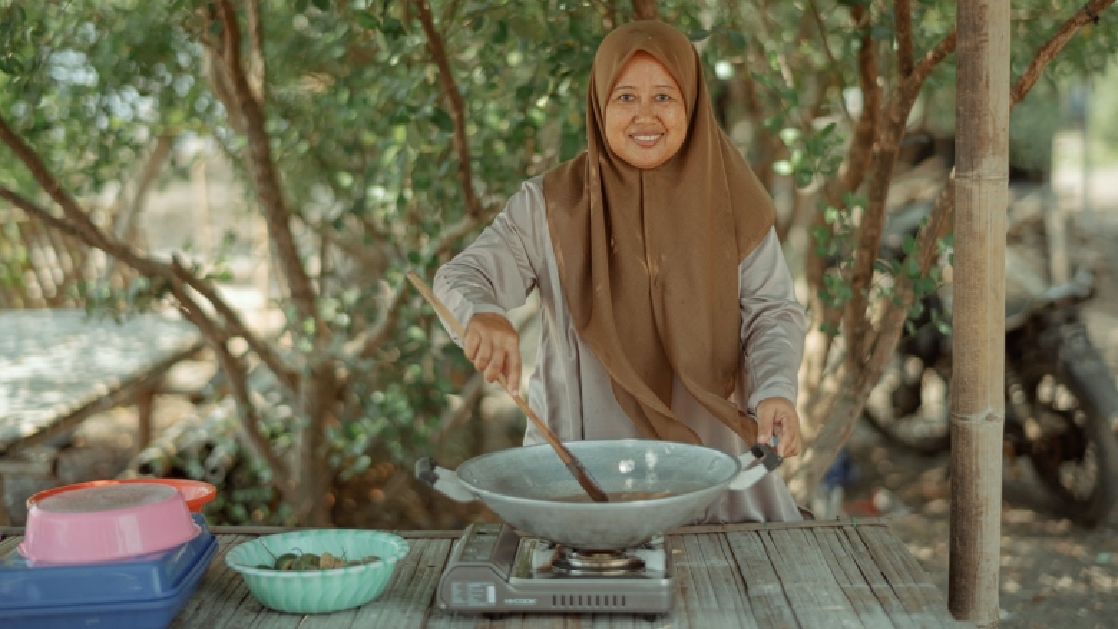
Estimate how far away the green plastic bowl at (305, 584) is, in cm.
155.0
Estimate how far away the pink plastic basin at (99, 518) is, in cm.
149.2
